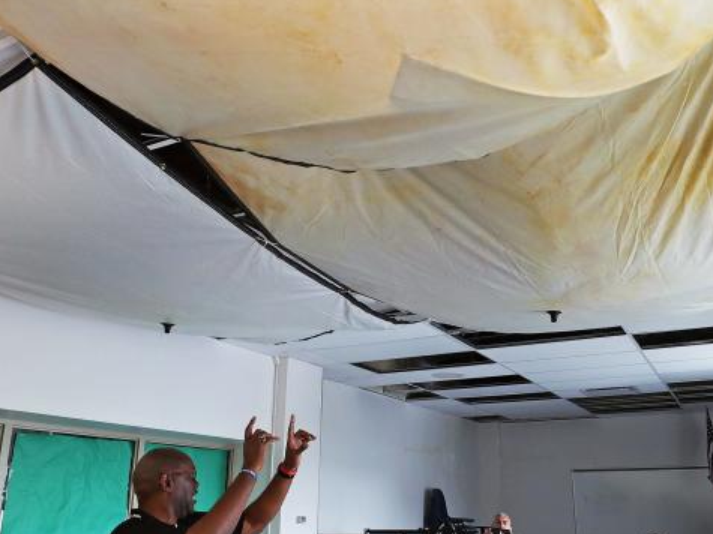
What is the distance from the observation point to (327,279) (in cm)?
296

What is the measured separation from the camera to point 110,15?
1.26 m

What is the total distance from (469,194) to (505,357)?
11.9ft

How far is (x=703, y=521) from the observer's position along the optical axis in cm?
855

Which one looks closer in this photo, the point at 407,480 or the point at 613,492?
the point at 407,480

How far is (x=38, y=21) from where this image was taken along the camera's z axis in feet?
4.44

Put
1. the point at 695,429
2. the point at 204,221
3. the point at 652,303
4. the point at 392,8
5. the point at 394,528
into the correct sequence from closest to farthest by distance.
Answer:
the point at 392,8, the point at 204,221, the point at 652,303, the point at 394,528, the point at 695,429

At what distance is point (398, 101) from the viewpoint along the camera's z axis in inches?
54.4

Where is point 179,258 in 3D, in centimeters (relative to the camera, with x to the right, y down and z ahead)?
(-67, -3, 271)

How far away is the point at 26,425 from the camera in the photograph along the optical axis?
12.8ft

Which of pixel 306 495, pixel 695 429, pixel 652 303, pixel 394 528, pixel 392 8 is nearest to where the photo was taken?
pixel 392 8

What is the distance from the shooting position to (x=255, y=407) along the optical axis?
5172 mm

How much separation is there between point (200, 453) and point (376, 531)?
93.1 inches

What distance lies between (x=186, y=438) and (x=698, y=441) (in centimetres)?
718

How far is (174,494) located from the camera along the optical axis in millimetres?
2324

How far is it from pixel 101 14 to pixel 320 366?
482 cm

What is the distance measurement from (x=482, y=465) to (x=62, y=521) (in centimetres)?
705

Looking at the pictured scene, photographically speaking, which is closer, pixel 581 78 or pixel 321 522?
pixel 581 78

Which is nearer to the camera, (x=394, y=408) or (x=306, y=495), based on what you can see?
(x=306, y=495)

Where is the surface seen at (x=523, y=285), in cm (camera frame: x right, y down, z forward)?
(66, 8, 268)

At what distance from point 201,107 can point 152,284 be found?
1608 mm

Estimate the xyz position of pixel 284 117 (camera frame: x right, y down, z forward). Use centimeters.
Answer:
(-15, -32, 151)

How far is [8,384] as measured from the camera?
353 cm
